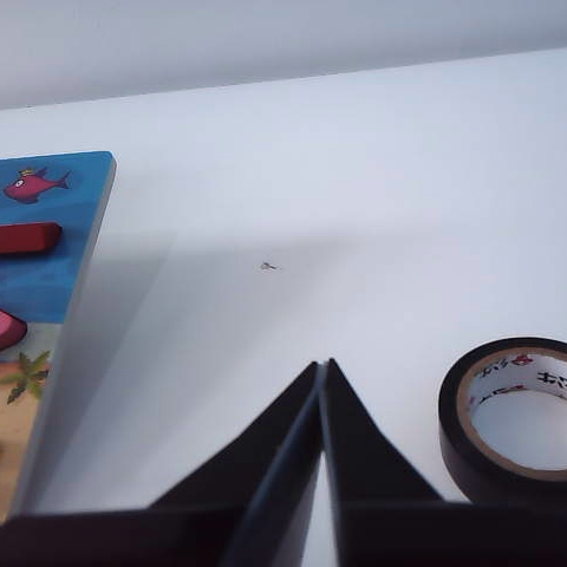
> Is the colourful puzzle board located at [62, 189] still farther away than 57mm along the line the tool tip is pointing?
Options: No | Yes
Yes
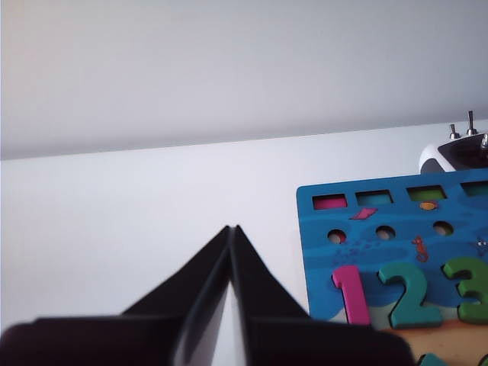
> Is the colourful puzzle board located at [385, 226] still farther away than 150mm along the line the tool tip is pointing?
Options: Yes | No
No
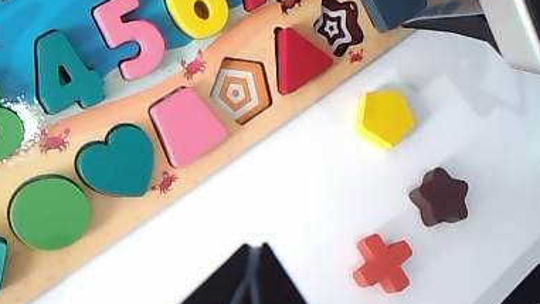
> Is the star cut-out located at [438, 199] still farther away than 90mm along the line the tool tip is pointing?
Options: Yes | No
Yes
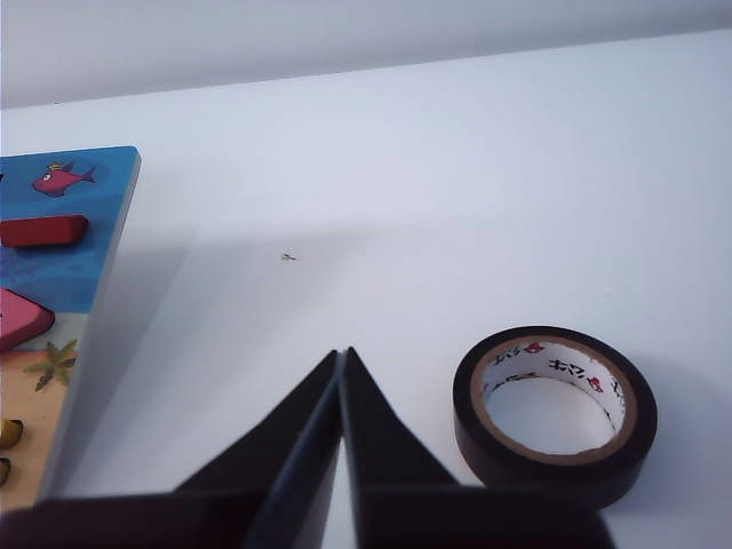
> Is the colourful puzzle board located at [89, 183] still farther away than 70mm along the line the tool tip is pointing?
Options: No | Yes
Yes
